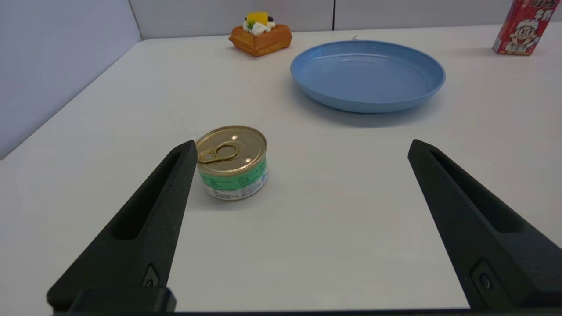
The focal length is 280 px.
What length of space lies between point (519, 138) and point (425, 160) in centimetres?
26.6

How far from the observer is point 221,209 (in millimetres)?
242

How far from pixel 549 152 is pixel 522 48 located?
0.263m

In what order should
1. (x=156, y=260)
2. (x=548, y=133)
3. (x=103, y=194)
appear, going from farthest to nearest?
(x=548, y=133), (x=103, y=194), (x=156, y=260)

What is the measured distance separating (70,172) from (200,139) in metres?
0.149

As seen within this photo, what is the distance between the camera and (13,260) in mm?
214

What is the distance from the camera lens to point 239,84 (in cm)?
41.9

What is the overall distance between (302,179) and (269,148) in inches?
2.28

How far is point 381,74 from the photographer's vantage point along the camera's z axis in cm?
41.0

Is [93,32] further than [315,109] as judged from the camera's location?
Yes

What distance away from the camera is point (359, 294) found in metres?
0.182

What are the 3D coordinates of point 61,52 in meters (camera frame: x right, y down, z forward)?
(-0.319, -0.157, 0.400)

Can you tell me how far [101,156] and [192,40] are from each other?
36.9 cm

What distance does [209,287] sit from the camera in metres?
0.191

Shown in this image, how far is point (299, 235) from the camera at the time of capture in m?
0.218

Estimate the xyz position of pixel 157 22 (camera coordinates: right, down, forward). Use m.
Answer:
(-0.264, -0.288, 0.581)

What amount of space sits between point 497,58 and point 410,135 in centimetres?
27.9

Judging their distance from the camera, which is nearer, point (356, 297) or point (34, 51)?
point (356, 297)

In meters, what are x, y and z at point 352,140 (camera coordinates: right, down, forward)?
(0.072, -0.023, 0.304)

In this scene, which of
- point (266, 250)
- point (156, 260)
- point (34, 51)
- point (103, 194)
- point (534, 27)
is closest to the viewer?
point (156, 260)

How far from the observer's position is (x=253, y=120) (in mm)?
344

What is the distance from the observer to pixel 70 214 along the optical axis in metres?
0.245

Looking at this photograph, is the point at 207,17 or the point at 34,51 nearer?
the point at 34,51
